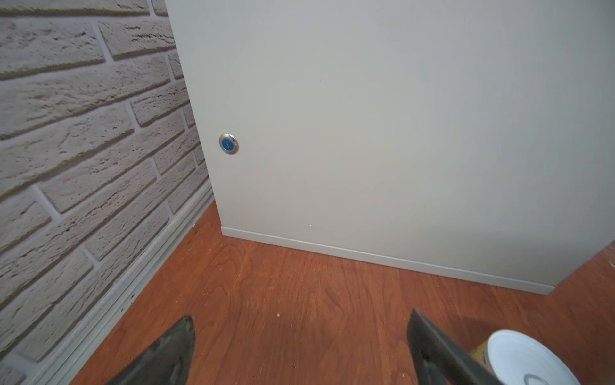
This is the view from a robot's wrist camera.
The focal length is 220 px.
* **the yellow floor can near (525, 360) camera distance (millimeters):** 214
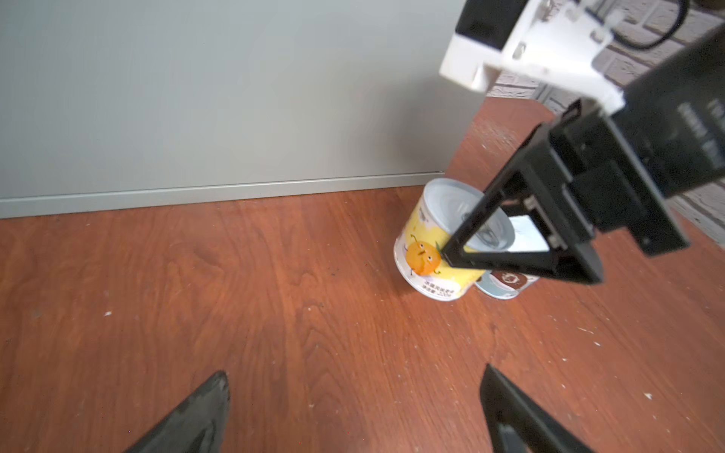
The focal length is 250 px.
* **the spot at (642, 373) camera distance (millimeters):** 279
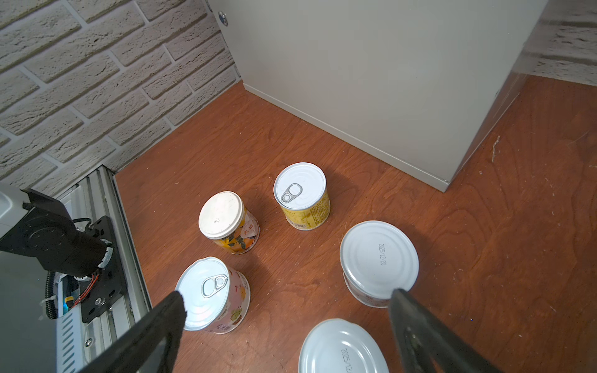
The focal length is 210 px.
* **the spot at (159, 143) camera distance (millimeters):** 579
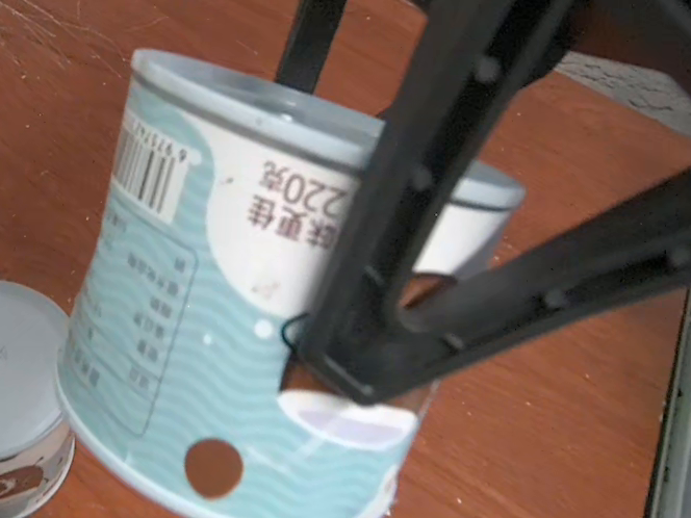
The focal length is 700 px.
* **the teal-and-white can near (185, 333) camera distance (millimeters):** 112
